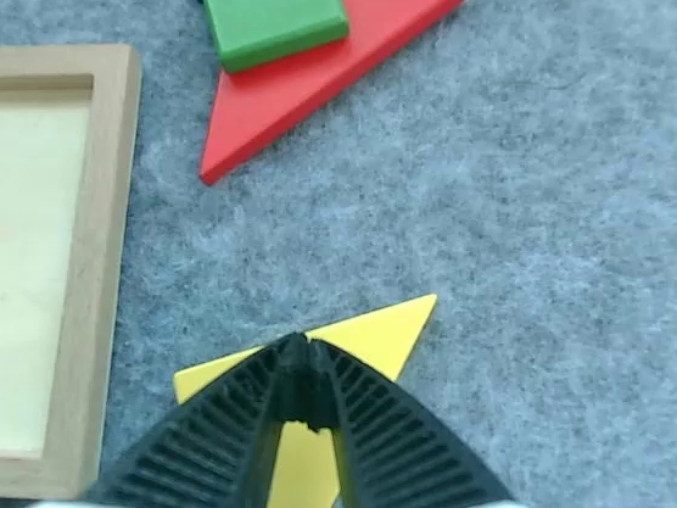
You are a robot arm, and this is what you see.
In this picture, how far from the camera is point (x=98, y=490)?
It's roughly 79 mm from the lens.
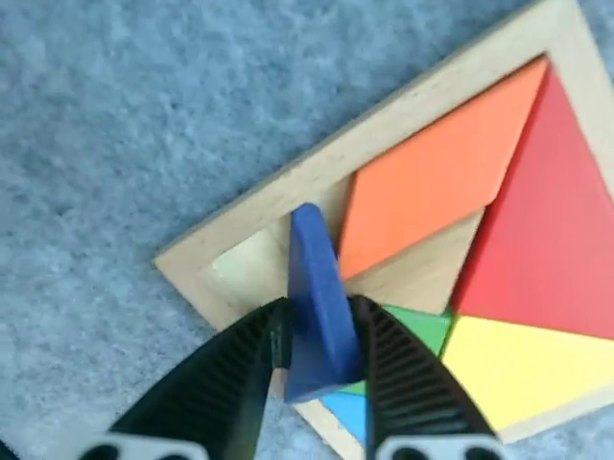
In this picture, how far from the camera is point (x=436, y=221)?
It's roughly 107 mm from the lens.
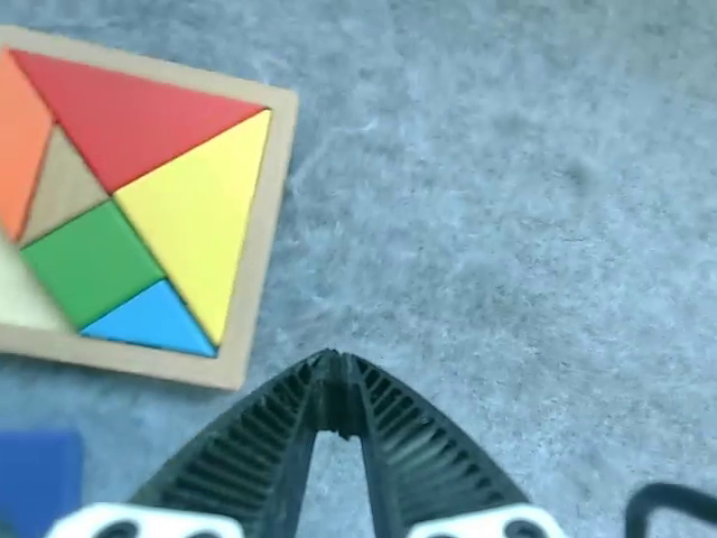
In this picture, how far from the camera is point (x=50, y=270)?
It's roughly 175 mm from the lens.
